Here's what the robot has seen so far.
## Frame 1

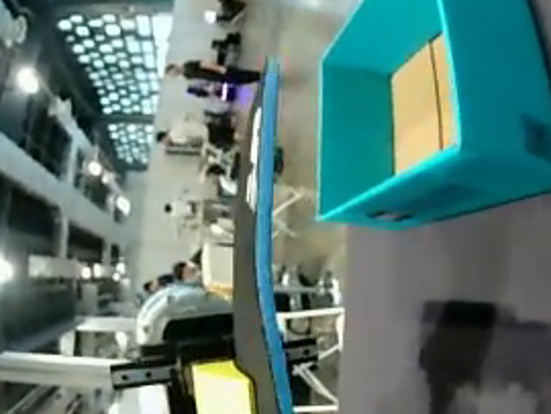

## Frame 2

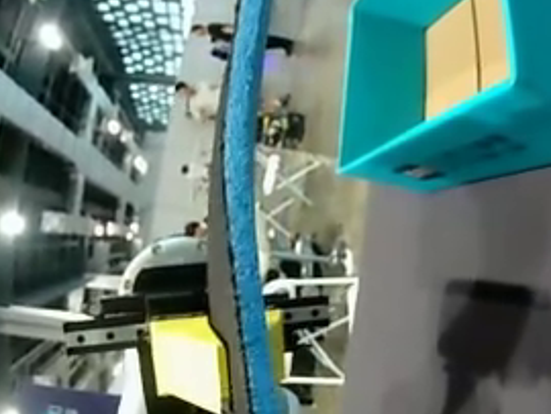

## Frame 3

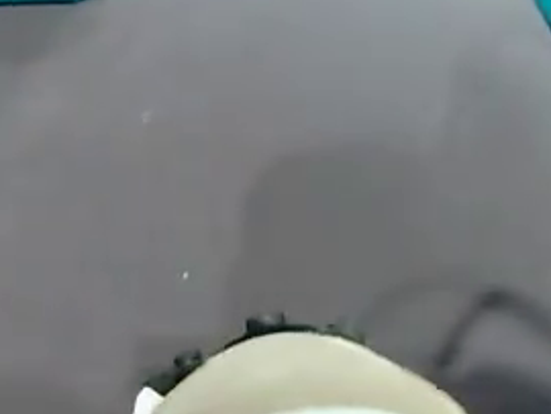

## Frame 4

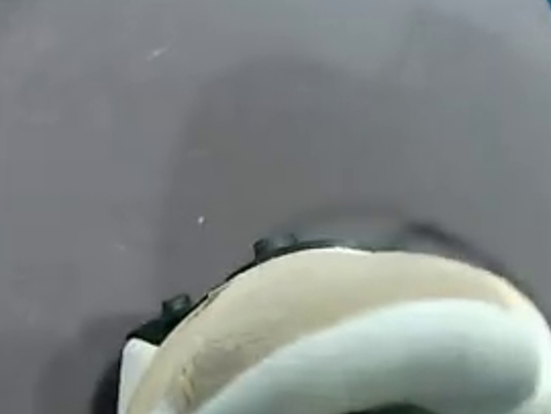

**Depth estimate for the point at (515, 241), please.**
0.20 m

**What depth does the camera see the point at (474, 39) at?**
0.27 m

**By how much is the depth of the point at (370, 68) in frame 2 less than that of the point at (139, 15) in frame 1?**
6.08 m

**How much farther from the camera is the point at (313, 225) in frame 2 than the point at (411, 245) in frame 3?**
3.69 m

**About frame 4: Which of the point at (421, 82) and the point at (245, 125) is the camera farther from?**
The point at (421, 82)

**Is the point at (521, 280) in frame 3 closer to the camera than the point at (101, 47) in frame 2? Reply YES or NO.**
YES

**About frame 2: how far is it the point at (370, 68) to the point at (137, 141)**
7.56 m

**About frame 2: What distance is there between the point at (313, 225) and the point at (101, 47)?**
6.00 m

